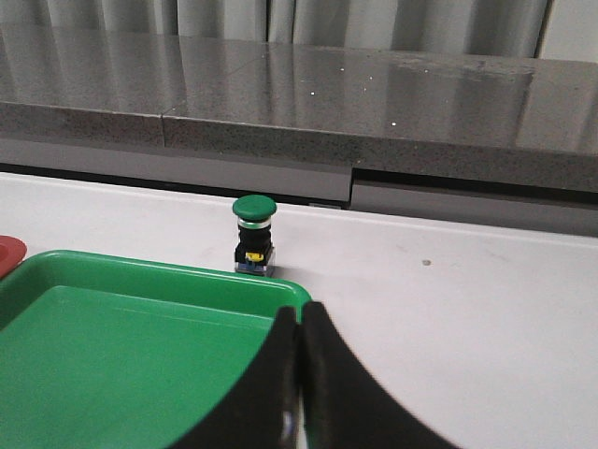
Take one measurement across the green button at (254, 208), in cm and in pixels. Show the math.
Physical size ≈ 3.7 cm
Edges: (233, 208), (276, 208)
Size in the image = 276 - 233 = 43 px
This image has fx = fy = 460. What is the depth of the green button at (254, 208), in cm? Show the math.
Distance = focal length × physical size / size in the image = 460 × 3.7 / 43 = 39.6 cm
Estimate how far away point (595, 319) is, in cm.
39.6
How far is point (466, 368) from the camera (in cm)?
34.3
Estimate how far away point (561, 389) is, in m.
0.33
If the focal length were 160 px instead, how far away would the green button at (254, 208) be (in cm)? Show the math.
Distance = focal length × physical size / size in the image = 160 × 3.7 / 43 = 13.8 cm
